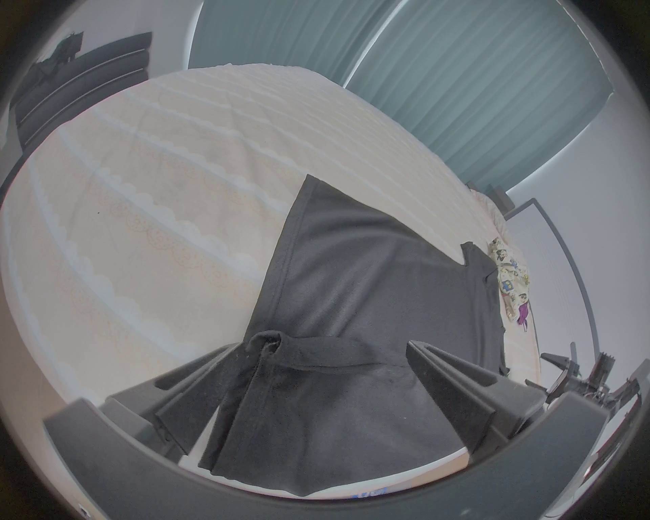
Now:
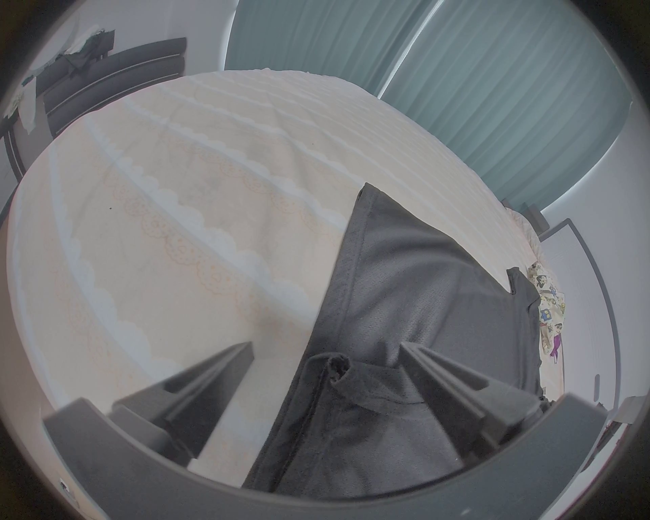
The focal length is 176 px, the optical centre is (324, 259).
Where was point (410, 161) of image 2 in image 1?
[362, 150]
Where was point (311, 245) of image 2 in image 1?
[258, 228]
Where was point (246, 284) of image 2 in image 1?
[209, 259]
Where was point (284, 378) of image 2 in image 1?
[239, 326]
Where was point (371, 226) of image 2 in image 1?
[310, 210]
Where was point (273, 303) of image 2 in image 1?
[229, 271]
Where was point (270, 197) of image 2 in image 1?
[226, 193]
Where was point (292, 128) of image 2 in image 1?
[247, 128]
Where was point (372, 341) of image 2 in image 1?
[308, 297]
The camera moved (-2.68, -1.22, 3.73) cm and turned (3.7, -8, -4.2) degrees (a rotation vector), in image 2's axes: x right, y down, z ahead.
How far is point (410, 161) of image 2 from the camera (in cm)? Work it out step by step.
Same point in image 1: (362, 150)
Lens distortion: too large to triangulate
Depth by eye ≈ 31.3 cm
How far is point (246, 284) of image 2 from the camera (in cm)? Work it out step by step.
Same point in image 1: (209, 259)
Lens distortion: too large to triangulate
Depth by eye ≈ 9.8 cm
